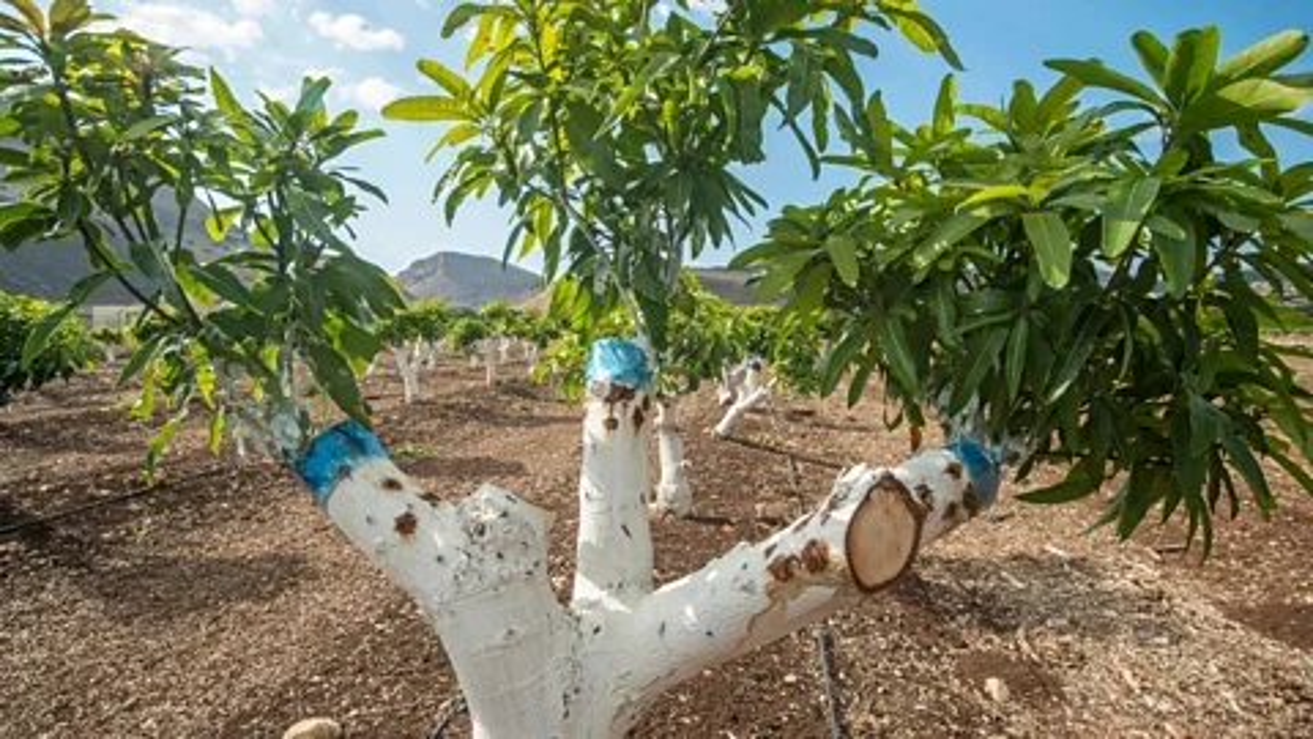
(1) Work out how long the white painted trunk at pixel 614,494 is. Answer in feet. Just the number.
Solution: 1.4
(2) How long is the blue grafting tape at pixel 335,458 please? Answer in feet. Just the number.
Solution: 0.4
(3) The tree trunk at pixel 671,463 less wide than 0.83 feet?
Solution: Yes
